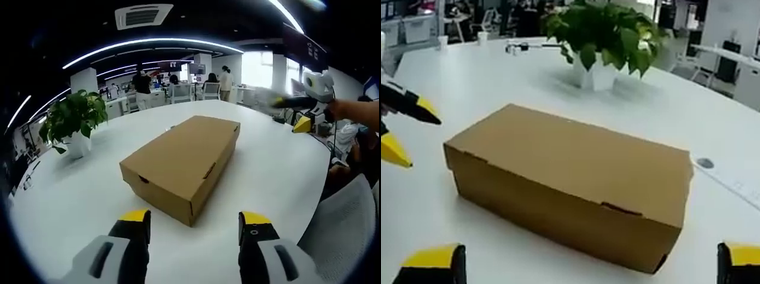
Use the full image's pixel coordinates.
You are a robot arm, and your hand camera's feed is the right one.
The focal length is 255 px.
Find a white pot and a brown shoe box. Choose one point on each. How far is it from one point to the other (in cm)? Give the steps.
White pot: at (597, 76), depth ≈ 77.6 cm
Brown shoe box: at (572, 182), depth ≈ 25.5 cm
Gap across the image ≈ 23.5 cm
Depth gap = 77.6 - 25.5 = 52.1 cm
Straight-line distance = sqrt(gap across the image^2 + depth gap^2) = sqrt(23.5^2 + 52.1^2) = 57.2 cm
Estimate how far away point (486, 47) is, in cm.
136.7
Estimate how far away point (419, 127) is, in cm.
48.9
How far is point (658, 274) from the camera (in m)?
0.258
